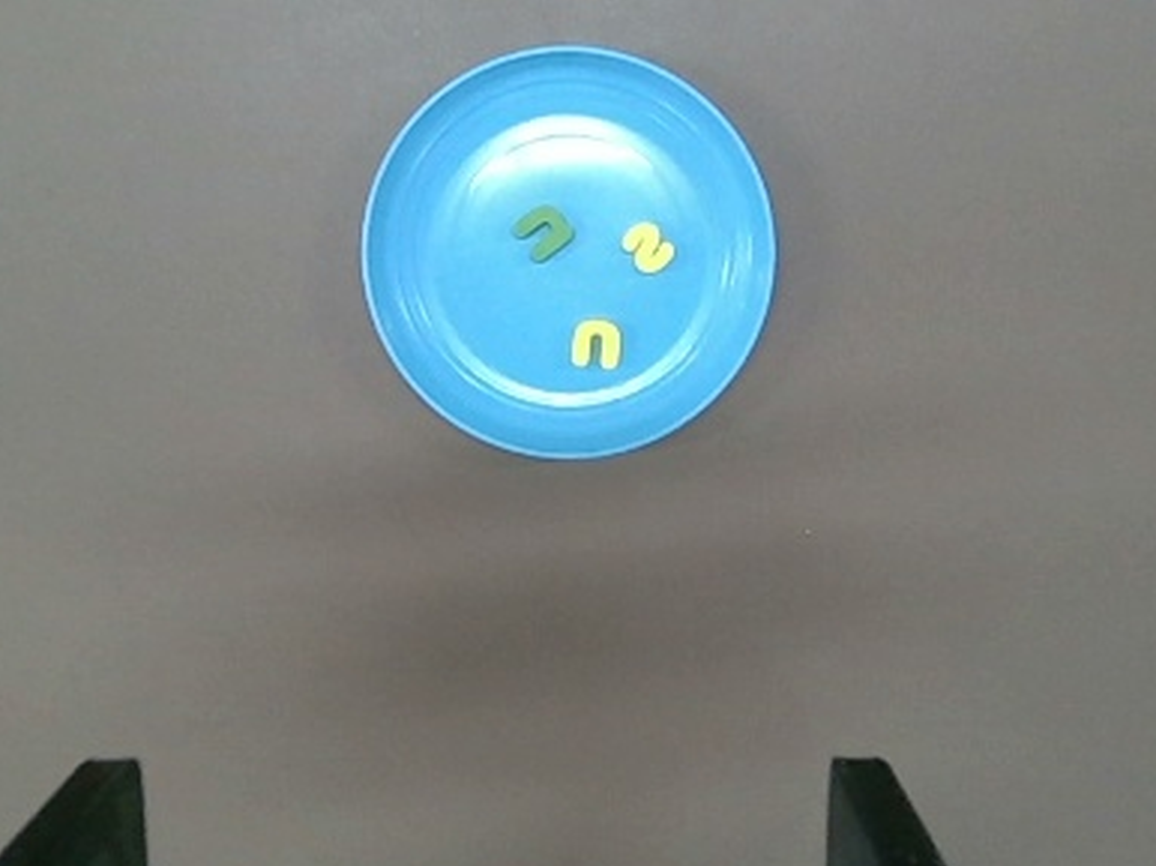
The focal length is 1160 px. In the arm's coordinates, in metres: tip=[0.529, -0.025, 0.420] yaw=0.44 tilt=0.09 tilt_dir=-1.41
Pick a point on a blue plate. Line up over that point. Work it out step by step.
Blue plate: pixel (570, 220)
Going straight down, the gripper lands at: (562, 328)
Offset right in the image ≈ 0.005 m
Offset up in the image ≈ 0.053 m
Image right, in the arm's axes = (cos(yaw), sin(yaw)) = (cos(0.44), sin(0.44)) = (0.905, 0.426)
Image up, in the arm's axes = (-sin(yaw), cos(yaw)) = (-0.426, 0.905)
Move = offset right · image right + offset up · image up = 0.005 · (0.905, 0.426) + 0.053 · (-0.426, 0.905) = (-0.018, 0.050) m
Target = tip + move = (0.529, -0.025) + (-0.018, 0.050) = (0.511, 0.025) m
Length of the move = √((-0.018)² + 0.050²) = 0.053 m
Already lined up (within 0.02 m)? 0.053 ≥ 0.02, so no
